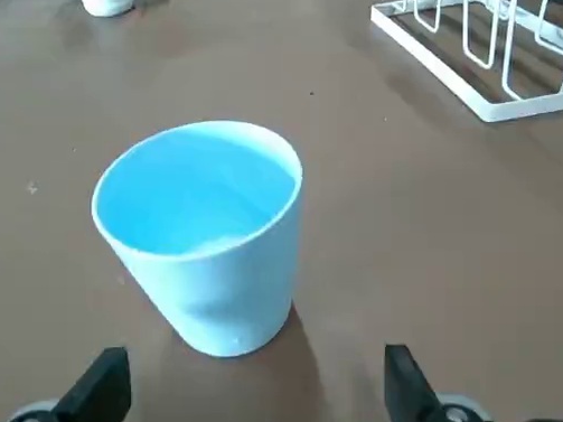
**Current distance from fingertips to the blue cup seen at x=195, y=208 in m? Answer in JSON.**
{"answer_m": 0.074}

